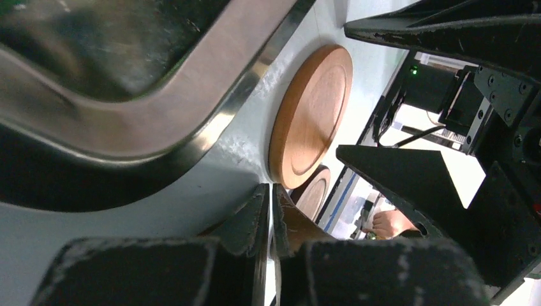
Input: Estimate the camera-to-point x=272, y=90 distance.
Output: 120 mm or so.
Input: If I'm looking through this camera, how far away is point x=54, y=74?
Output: I'd estimate 50 mm.
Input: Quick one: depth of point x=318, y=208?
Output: It's roughly 273 mm from the lens.
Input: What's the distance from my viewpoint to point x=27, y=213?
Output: Point x=27, y=213 sits about 56 mm away.
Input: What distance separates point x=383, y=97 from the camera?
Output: It's about 372 mm away.
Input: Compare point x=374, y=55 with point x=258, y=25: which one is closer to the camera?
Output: Should be point x=258, y=25.
